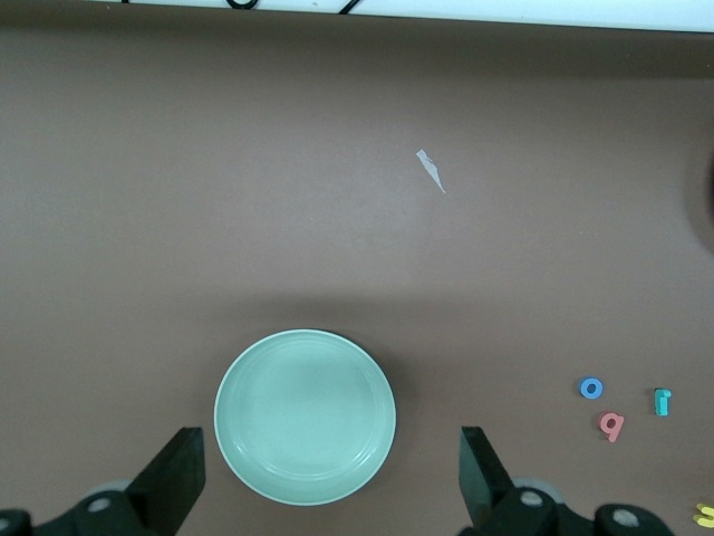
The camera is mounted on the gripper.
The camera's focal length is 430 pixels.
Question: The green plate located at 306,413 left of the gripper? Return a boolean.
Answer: True

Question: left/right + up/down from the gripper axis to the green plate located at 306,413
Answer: Go 5.2 cm left and 12.7 cm down.

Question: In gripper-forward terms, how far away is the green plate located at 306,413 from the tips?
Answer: Around 31.8 cm forward.

